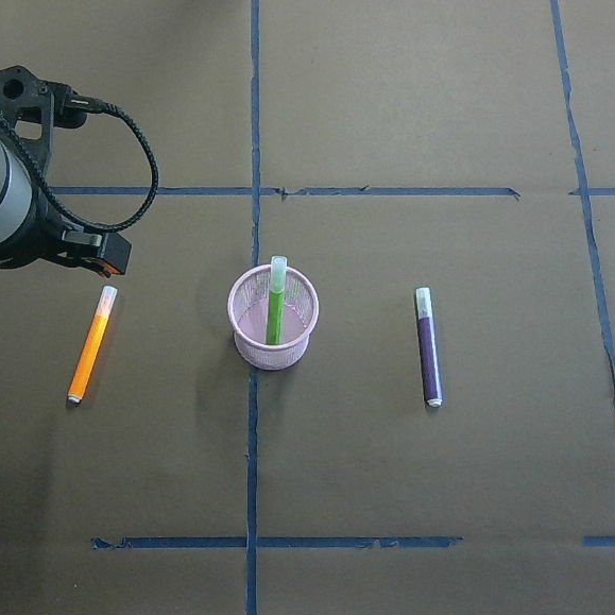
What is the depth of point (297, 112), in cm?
93.9
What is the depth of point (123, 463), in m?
0.783
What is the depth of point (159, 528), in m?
0.760
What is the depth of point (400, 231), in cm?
88.4
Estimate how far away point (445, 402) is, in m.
0.811
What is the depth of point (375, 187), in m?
0.896
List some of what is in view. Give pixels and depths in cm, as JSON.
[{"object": "purple highlighter pen", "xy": [424, 296], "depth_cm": 85.3}]
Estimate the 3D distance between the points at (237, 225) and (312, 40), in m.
0.285
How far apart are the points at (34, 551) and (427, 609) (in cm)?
39.8
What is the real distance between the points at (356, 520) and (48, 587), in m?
0.315
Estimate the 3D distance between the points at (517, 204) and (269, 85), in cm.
34.2
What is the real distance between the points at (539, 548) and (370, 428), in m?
0.206
